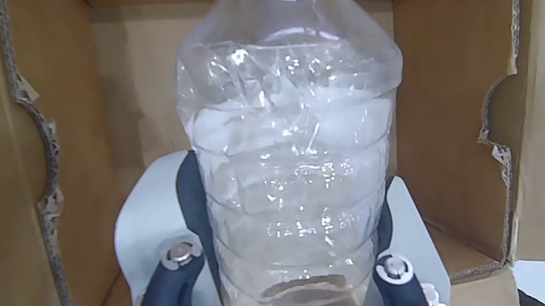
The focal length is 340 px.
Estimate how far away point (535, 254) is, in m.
0.254
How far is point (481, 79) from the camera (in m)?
0.260
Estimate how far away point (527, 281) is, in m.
1.399
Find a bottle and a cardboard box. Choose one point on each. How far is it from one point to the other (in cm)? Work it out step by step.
Bottle: pixel (288, 77), depth ≈ 9.4 cm
Cardboard box: pixel (537, 35), depth ≈ 22.6 cm
Offset in the image plane ≈ 18.3 cm
Depth offset = 22.6 - 9.4 = 13.2 cm
Total distance = √(offset in the image plane² + depth offset²) = √(18.3² + 13.2²) = 22.6 cm
